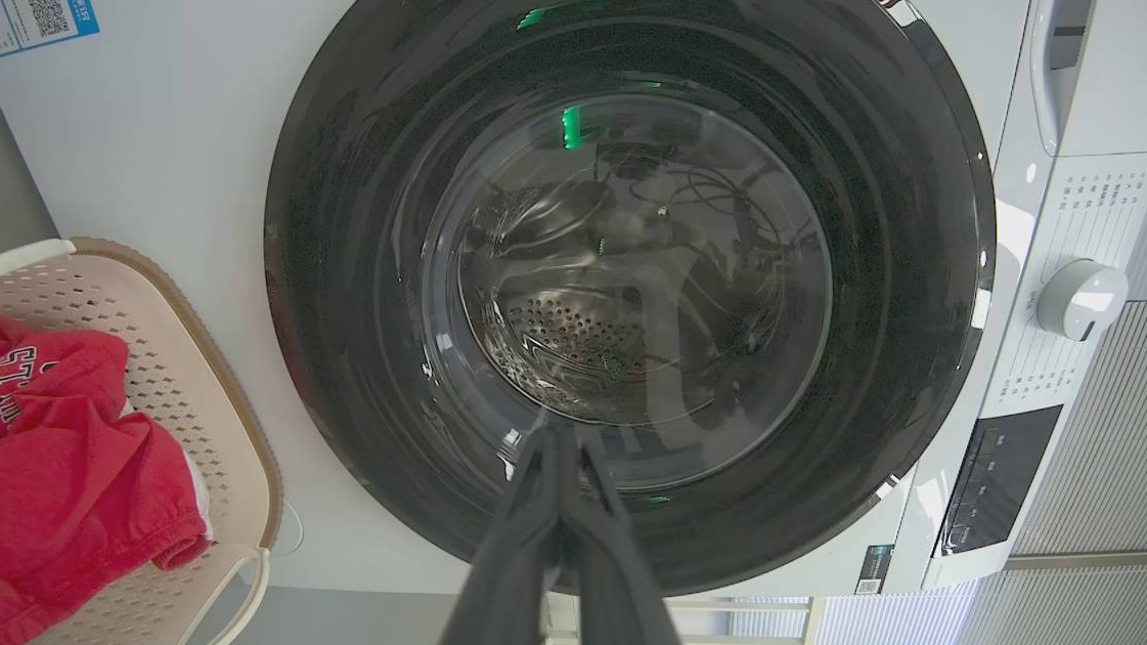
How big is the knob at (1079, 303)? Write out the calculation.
Physical size ≈ 5.1 cm
Endpoints: (1067, 337), (1096, 262)
Apparent size = √((1096 - 1067)² + (337 - 262)²) = 80 px
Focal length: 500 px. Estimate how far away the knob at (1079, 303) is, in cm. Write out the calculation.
Depth = focal length · physical size / apparent size = 500 · 5.1 / 80 = 31.9 cm
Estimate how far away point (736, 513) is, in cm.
37.9
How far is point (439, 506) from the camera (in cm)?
39.2
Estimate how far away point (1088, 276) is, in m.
0.307
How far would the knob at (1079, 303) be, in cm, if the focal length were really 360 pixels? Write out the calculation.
Depth = focal length · physical size / apparent size = 360 · 5.1 / 80 = 22.9 cm
